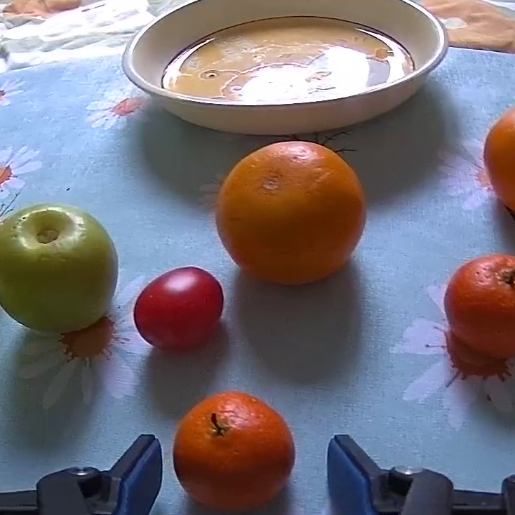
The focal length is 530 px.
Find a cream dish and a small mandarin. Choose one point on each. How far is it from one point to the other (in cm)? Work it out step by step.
Cream dish: at (286, 64), depth ≈ 31.3 cm
Small mandarin: at (233, 450), depth ≈ 14.6 cm
Offset in the image plane ≈ 20.9 cm
Depth offset = 31.3 - 14.6 = 16.7 cm
Straight-line distance = sqrt(offset in the image plane^2 + depth offset^2) = sqrt(20.9^2 + 16.7^2) = 26.8 cm
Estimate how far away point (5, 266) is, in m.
0.185
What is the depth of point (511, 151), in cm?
19.8
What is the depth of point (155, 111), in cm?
31.1
